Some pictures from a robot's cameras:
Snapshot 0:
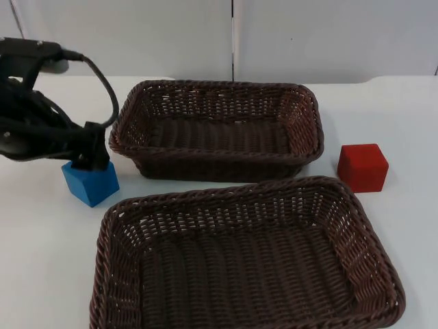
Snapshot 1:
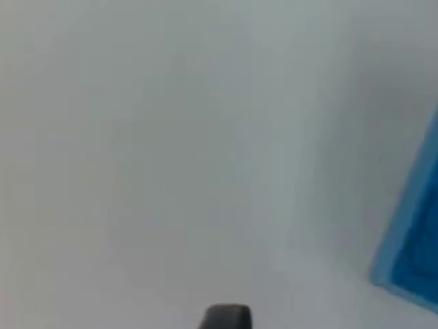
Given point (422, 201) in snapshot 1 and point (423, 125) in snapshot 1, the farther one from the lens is point (423, 125) in snapshot 1.
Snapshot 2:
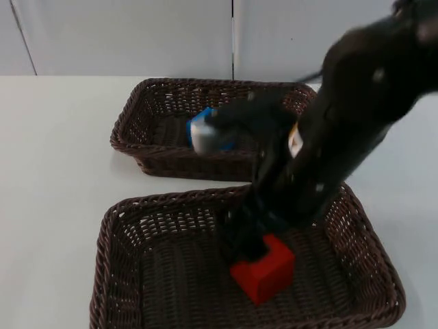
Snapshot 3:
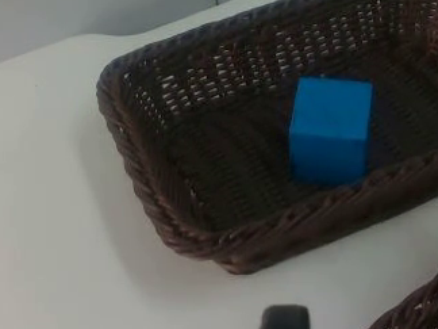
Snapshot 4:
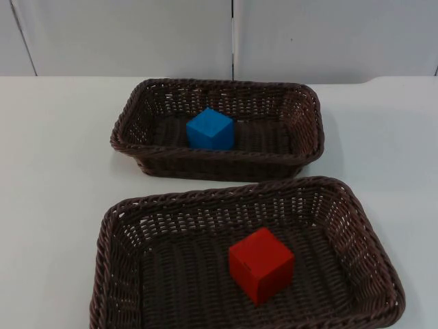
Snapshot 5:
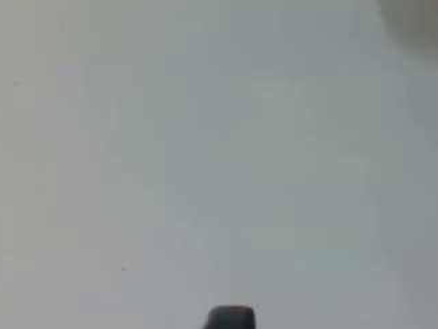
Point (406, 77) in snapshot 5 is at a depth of 21.0 inches.
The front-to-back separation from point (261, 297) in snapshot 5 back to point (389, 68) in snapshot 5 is 3.6 inches.
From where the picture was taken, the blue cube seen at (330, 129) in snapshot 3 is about 20.3 inches away.
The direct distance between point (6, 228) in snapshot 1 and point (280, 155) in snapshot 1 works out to 2.8 inches.
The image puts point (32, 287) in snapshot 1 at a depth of 8.2 inches.
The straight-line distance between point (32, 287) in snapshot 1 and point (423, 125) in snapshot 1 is 4.1 inches.
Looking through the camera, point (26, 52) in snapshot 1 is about 8.6 inches away.
